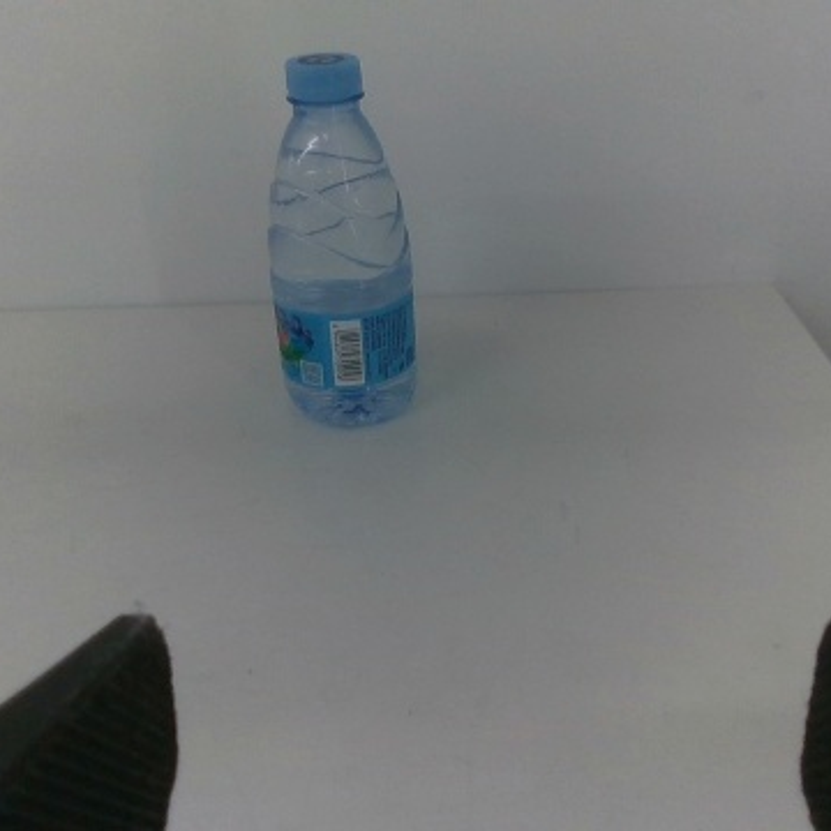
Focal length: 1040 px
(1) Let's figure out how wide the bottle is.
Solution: Around 6.1 centimetres.
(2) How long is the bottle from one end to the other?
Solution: Around 16.6 centimetres.
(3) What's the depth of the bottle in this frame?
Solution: Around 46.0 centimetres.
